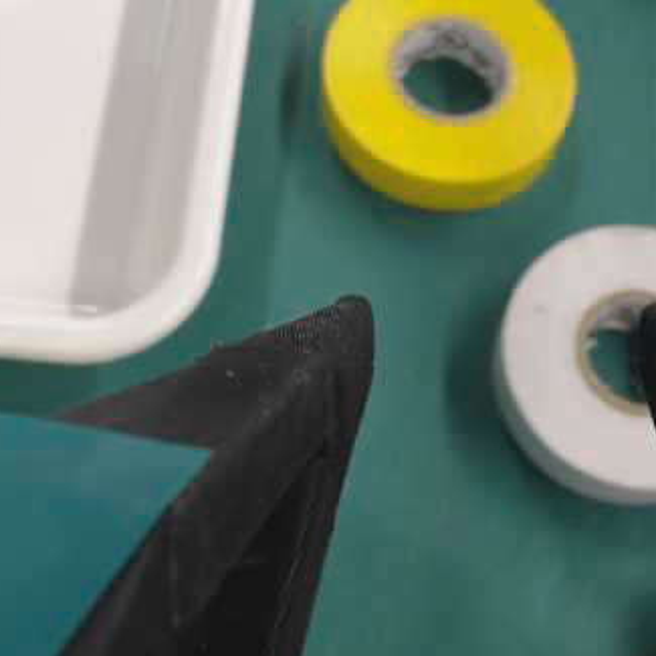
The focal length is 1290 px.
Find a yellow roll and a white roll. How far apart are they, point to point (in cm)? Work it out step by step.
Yellow roll: at (362, 107), depth ≈ 33.4 cm
White roll: at (552, 390), depth ≈ 31.2 cm
Difference in the image plane ≈ 8.6 cm
Depth difference = 33.4 - 31.2 = 2.2 cm
Distance = √(difference in the image plane² + depth difference²) = √(8.6² + 2.2²) = 8.9 cm
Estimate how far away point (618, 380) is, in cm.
33.3
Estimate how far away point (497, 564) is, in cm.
31.1
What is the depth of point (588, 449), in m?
0.307
